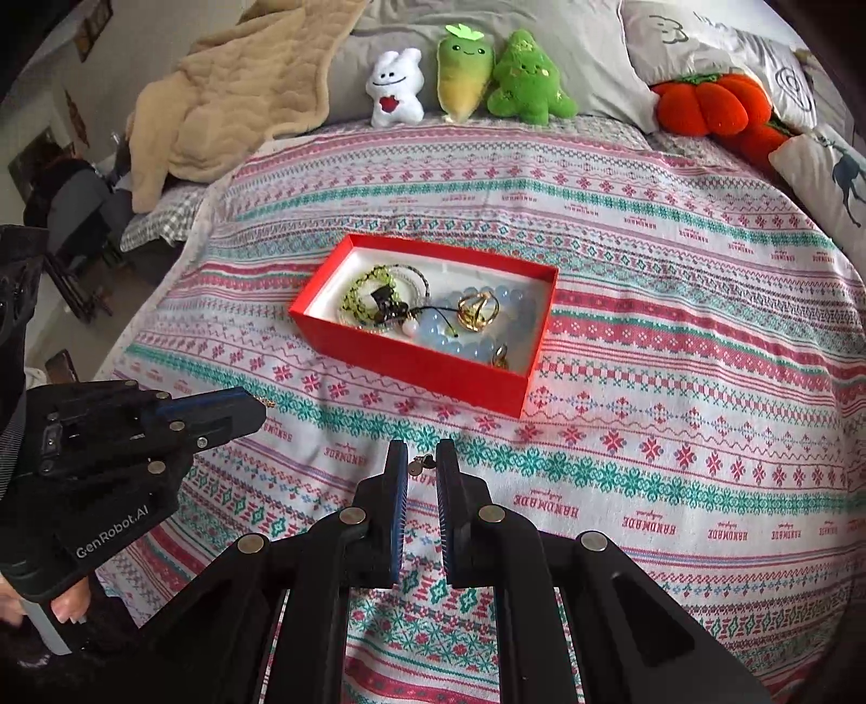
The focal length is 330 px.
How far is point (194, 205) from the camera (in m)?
0.660
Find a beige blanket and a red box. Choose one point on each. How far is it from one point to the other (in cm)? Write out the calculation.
Beige blanket: pixel (209, 133), depth ≈ 61.1 cm
Red box: pixel (473, 382), depth ≈ 20.3 cm
Offset in the image plane ≈ 91.2 cm
Depth offset = 61.1 - 20.3 = 40.8 cm
Total distance = √(offset in the image plane² + depth offset²) = √(91.2² + 40.8²) = 99.9 cm
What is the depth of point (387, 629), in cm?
14.4
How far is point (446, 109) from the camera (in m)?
0.496
